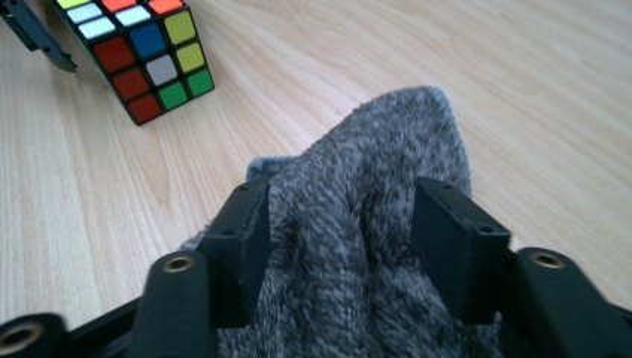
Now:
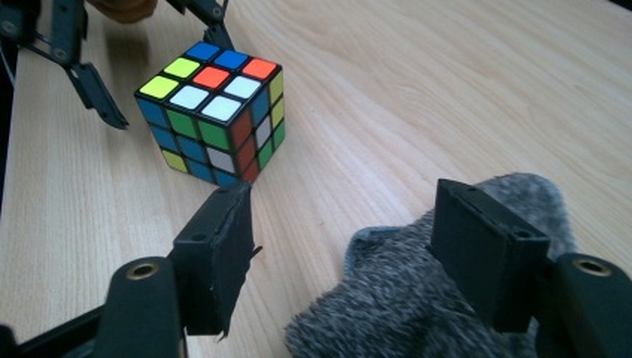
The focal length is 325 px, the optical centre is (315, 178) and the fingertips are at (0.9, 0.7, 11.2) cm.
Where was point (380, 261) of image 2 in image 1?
[272, 183]
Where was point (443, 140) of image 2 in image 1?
[360, 76]
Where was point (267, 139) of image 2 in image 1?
[173, 80]
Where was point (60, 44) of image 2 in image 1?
out of view
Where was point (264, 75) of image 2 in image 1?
[163, 10]
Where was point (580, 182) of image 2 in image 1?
[495, 102]
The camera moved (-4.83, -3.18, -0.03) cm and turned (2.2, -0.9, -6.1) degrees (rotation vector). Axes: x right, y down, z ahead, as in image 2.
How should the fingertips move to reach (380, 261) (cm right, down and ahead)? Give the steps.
In image 1: (272, 183)
Lens distortion: small
Corrected for the turn = (272, 183) rotated by (-2.2, 0.9, 6.1) degrees = (276, 191)
Shift in x = 276 − 380 = -104 px
Pixels from centre = 276 − 315 = -39 px
Depth = (focal length × move right − pixels from centre × move ahead) ÷ shift = (325 × (-4.83) − (-39) × (-0.03)) ÷ (-104) = (-1569.75 − 1.17) ÷ (-104) = -1570.92 ÷ (-104) = 15.1 cm
Right of the camera = (x − centre x) × depth ÷ focal length = (380 − 315) × 15.1 ÷ 325 = 3.0 cm
Down from the camera = (y − centre y) × depth ÷ focal length = (261 − 178) × 15.1 ÷ 325 = 3.9 cm
From the fingertips = (right, down, depth) − fingertips = (3.0, 3.9, 15.1) − (0.9, 0.7, 11.2) = (2.1, 3.2, 3.9) cm
Is that point where the fingertips would close? no
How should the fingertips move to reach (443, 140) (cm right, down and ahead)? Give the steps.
In image 1: (360, 76)
Lens distortion: small
Corrected for the turn = (360, 76) rotated by (-2.2, 0.9, 6.1) degrees = (375, 95)
Shift in x = 375 − 443 = -68 px
Pixels from centre = 375 − 315 = 60 px
Depth = (focal length × move right − pixels from centre × move ahead) ÷ shift = (325 × (-4.83) − 60 × (-0.03)) ÷ (-68) = (-1569.75 − (-1.8)) ÷ (-68) = -1567.95 ÷ (-68) = 23.1 cm
Right of the camera = (x − centre x) × depth ÷ focal length = (443 − 315) × 23.1 ÷ 325 = 9.1 cm
Down from the camera = (y − centre y) × depth ÷ focal length = (140 − 178) × 23.1 ÷ 325 = -2.7 cm
From the fingertips = (right, down, depth) − fingertips = (9.1, -2.7, 23.1) − (0.9, 0.7, 11.2) = (8.2, -3.4, 11.9) cm
Is that point where the fingertips would close? no
